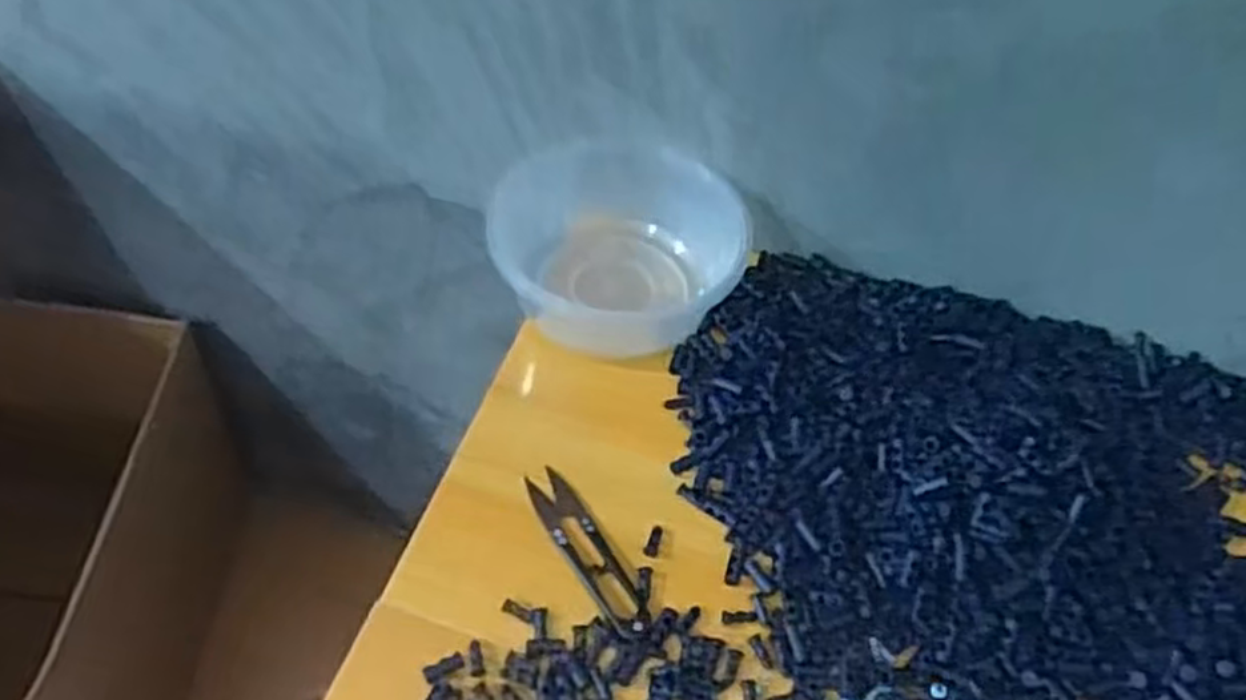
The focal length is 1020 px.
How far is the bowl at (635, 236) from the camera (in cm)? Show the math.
Edge pixels: (488, 249), (751, 249)
Physical size ≈ 15.1 cm
Apparent size = 751 - 488 = 263 px
Depth = focal length × physical size / apparent size = 1020 × 15.1 / 263 = 58.6 cm
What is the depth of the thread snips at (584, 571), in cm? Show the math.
Edge pixels: (527, 476), (632, 633)
Physical size ≈ 9.1 cm
Apparent size = √((632 - 527)² + (633 - 476)²) = 189 px
Depth = focal length × physical size / apparent size = 1020 × 9.1 / 189 = 49.1 cm
